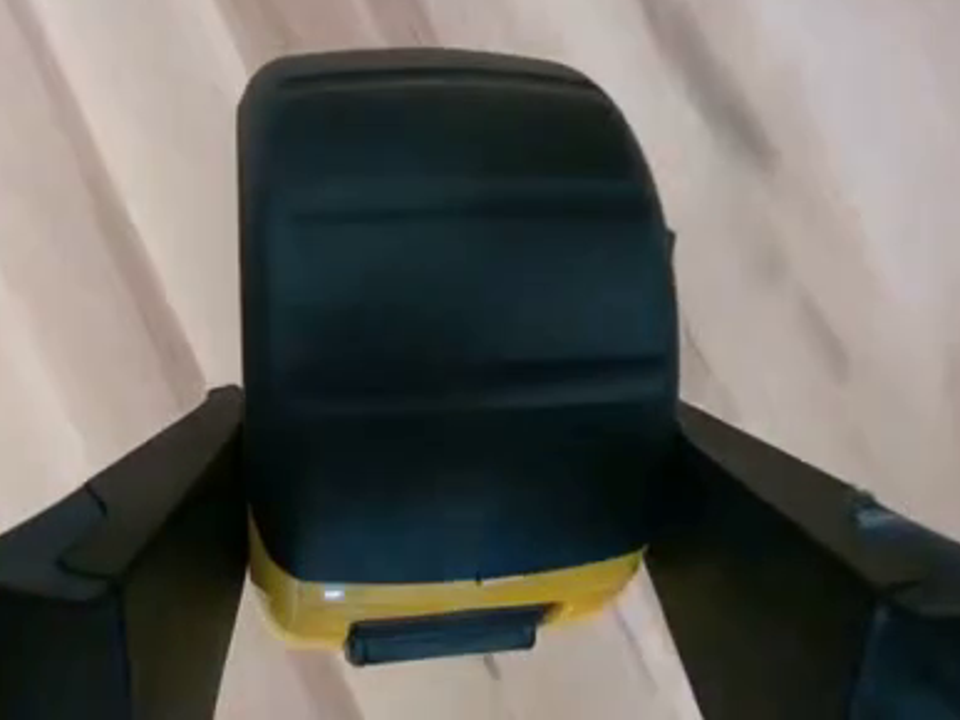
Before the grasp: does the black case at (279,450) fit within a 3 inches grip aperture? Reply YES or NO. YES.
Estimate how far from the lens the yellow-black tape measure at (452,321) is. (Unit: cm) I'd say 8.3 centimeters.
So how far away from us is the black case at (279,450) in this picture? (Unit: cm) Depth: 8.2 centimeters.
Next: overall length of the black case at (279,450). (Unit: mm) It comes to about 71 millimeters.
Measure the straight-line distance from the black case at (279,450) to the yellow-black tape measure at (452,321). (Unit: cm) About 2.2 centimeters, straight-line.
